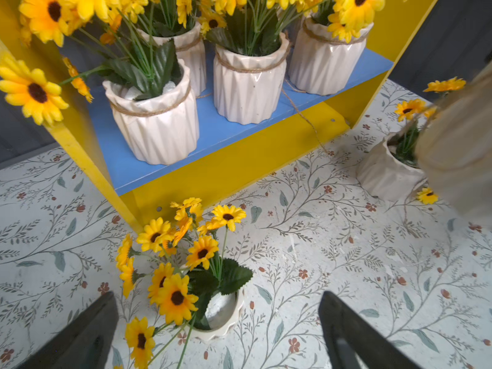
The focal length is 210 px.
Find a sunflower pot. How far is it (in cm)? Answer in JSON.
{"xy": [248, 78], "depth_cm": 23.1}
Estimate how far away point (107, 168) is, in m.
0.24
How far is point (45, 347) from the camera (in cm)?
6.5
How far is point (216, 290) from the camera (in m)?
0.23
